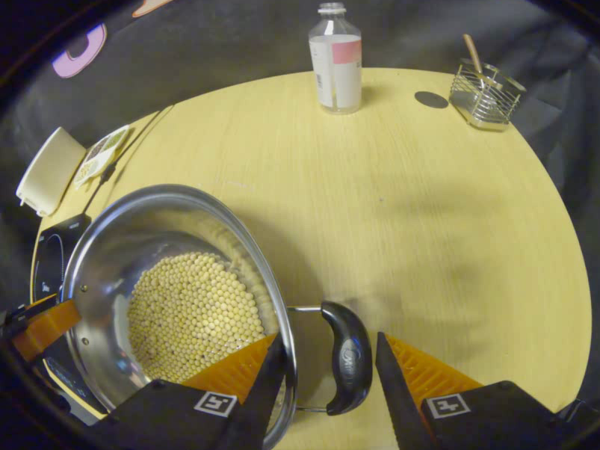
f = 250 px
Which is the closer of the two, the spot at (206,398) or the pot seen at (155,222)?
the spot at (206,398)
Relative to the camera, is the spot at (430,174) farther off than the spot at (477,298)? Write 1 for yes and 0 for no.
1
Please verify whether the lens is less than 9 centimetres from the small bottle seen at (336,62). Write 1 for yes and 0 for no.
0
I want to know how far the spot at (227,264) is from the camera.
roughly 21.5 centimetres
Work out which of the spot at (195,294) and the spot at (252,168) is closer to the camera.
the spot at (195,294)
